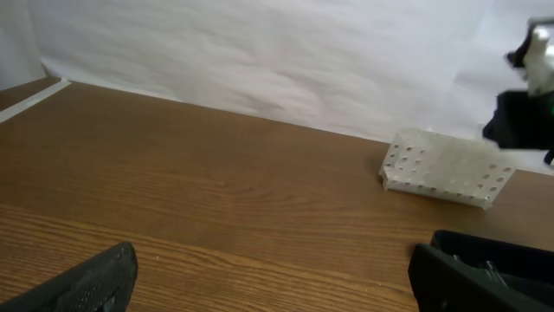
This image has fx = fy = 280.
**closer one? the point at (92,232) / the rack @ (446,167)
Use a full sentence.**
Looking at the point at (92,232) and the rack @ (446,167), what sits nearer the lens is the point at (92,232).

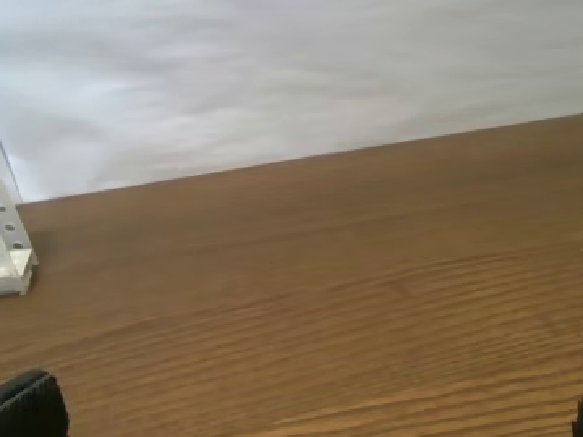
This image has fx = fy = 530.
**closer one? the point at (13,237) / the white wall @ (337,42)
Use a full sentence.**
Looking at the point at (13,237) and the white wall @ (337,42), what sits nearer the lens is the point at (13,237).

